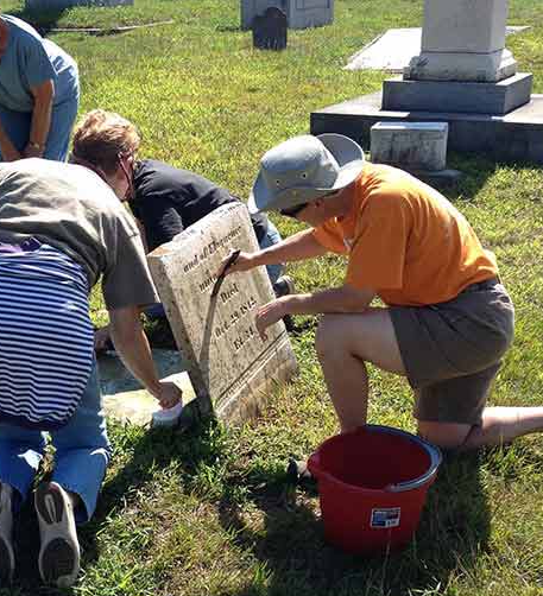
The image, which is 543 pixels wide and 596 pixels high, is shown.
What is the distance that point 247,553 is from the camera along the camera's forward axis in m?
2.64

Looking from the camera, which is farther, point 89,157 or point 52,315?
point 89,157

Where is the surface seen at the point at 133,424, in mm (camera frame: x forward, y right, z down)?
(3343, -550, 504)

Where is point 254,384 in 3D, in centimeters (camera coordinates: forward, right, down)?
(344, -7, 35)

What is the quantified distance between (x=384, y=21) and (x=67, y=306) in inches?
583

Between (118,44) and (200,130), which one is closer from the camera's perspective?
(200,130)

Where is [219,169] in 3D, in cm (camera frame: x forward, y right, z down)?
(662, -42, -103)

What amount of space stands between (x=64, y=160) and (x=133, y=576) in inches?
109

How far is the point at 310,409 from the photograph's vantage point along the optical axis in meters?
3.43

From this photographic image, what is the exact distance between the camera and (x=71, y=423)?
2.77 m

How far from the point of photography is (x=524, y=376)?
3632 mm

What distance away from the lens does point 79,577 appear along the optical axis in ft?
8.24

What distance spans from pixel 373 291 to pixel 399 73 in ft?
29.2

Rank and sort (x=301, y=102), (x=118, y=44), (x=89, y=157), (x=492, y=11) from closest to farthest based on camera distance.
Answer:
(x=89, y=157), (x=492, y=11), (x=301, y=102), (x=118, y=44)

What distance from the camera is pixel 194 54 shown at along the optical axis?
11.9m

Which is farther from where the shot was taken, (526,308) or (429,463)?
(526,308)

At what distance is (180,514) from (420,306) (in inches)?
41.4

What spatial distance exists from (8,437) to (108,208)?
0.86 meters

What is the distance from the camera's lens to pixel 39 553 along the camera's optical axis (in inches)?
96.1

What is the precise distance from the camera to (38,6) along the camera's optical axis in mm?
16189

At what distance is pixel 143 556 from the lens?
262cm

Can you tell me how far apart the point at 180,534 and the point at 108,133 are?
134cm

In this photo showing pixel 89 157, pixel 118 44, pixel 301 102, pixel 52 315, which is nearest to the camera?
pixel 52 315
